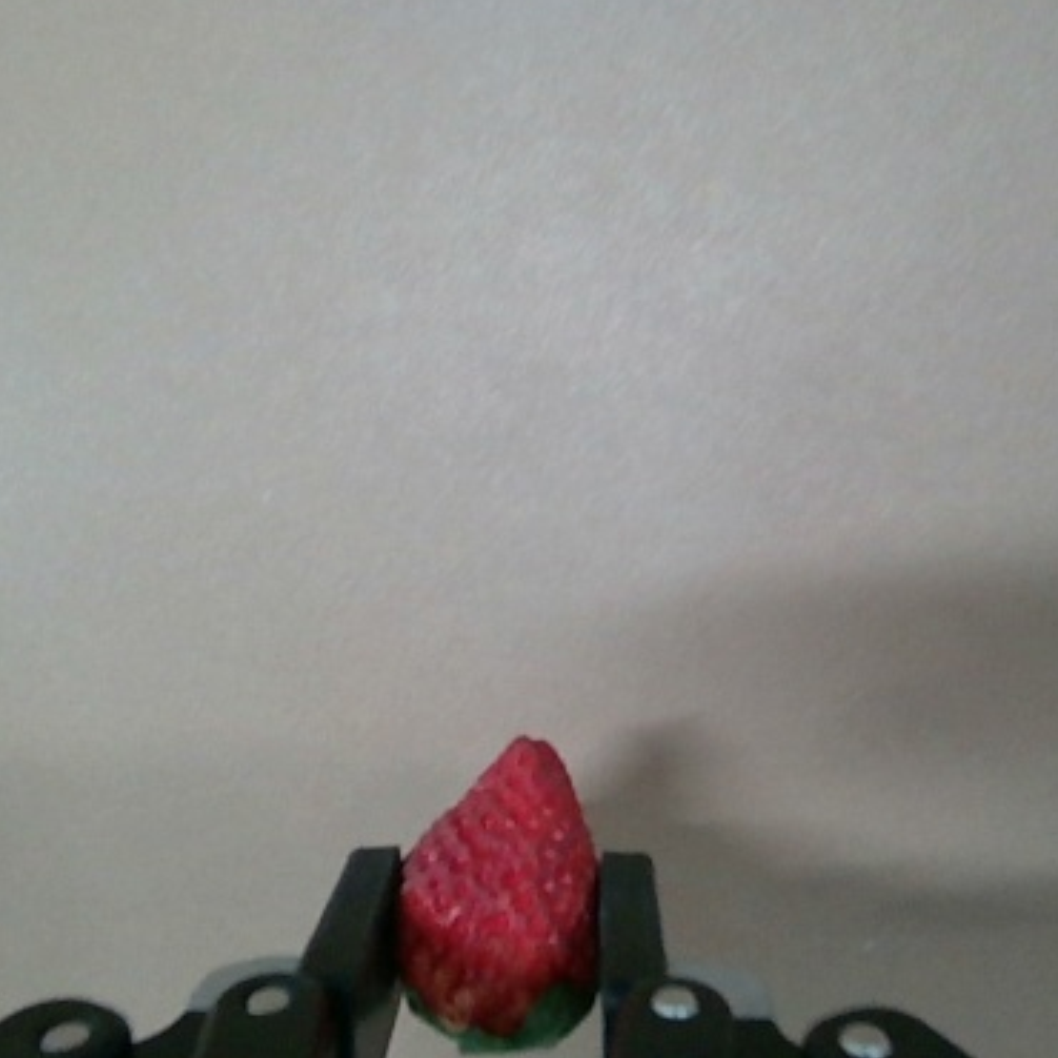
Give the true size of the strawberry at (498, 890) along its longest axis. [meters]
I'd say 0.04 meters.
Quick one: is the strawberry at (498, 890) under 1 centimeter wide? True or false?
false
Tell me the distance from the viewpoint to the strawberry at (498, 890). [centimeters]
It's 14 centimeters away.
